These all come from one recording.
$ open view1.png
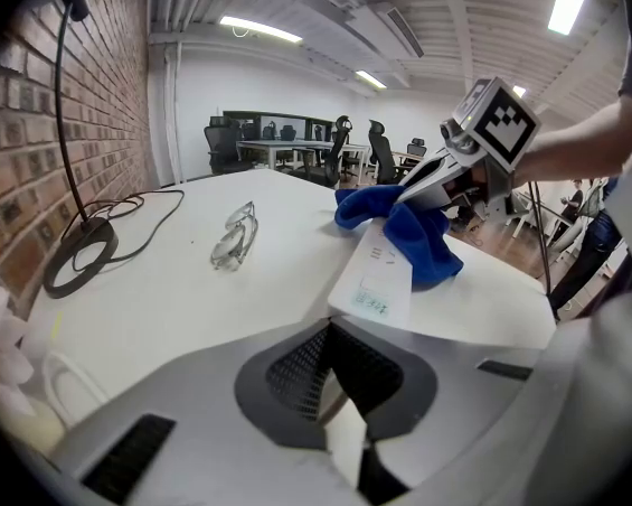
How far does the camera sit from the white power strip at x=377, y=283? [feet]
0.4
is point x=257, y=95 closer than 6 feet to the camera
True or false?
False.
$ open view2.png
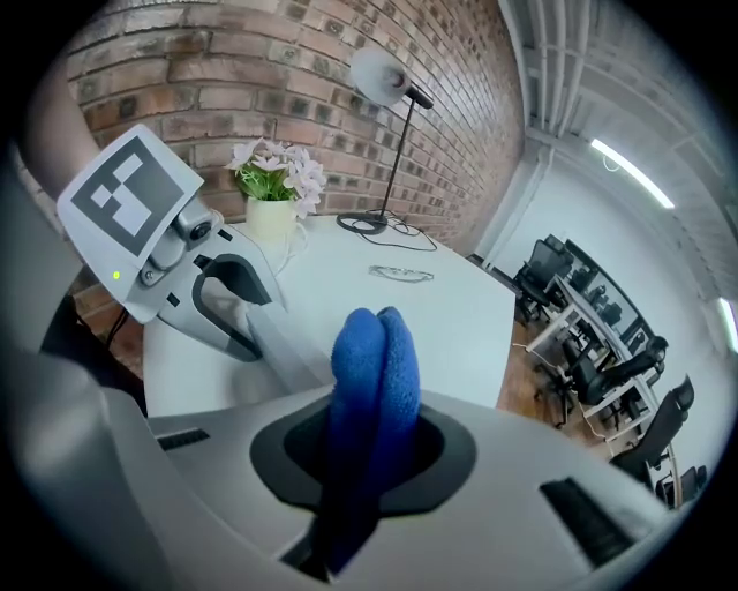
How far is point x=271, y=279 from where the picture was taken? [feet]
0.5
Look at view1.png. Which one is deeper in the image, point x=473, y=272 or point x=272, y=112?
point x=272, y=112
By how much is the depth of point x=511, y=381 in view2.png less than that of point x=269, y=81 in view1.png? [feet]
4.3
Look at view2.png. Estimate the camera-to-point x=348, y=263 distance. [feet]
1.1
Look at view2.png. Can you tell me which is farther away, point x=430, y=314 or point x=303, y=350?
point x=430, y=314
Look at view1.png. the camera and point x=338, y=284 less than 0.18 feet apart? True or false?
False.
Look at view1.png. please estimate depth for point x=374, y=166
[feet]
11.9
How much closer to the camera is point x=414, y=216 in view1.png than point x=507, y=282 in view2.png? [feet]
8.8
